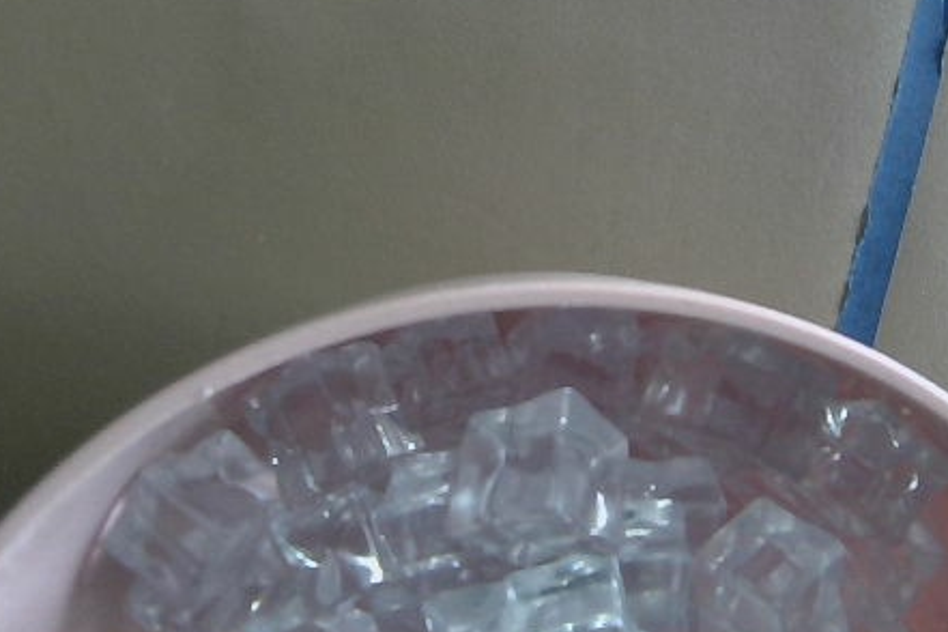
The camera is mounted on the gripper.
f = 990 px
Q1. Hey, how wide's the ice seen at column 536, row 458? Use cm.
A1. 2.6

Q2. Compute the depth of the ice seen at column 536, row 458 in camera coordinates. Use cm.
A2. 17.1

